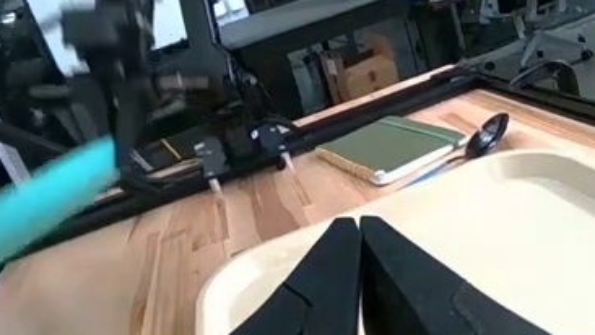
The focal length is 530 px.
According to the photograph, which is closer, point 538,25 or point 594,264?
point 594,264

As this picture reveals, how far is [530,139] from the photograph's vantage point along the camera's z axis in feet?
1.837

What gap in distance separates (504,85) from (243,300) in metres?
0.472

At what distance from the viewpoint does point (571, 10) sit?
10.833 feet

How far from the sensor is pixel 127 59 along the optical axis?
464 mm

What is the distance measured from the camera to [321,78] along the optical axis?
3232 mm

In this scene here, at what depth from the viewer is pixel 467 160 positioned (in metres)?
0.568

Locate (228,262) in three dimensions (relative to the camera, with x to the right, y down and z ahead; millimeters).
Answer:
(-64, 88, 498)

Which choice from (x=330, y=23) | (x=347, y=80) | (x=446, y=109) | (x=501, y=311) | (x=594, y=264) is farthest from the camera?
(x=347, y=80)

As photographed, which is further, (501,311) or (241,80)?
(241,80)

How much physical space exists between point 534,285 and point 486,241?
6.7 cm

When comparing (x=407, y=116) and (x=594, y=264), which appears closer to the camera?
(x=594, y=264)

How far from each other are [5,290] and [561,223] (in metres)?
0.623

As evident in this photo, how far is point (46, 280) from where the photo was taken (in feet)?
2.111

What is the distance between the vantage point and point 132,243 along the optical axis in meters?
0.665

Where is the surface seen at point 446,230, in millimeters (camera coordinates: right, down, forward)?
(128, 53, 451)

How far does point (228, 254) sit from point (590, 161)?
1.168 feet

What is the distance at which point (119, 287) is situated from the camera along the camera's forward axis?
0.572 metres

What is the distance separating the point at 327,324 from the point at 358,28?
1.101 m

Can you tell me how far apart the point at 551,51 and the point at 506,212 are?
325.7 centimetres

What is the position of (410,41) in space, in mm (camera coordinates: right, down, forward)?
(706, -785, 3241)

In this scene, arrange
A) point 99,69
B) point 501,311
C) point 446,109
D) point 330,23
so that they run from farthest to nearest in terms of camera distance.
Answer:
point 330,23, point 446,109, point 99,69, point 501,311

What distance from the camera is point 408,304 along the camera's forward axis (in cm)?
6.9
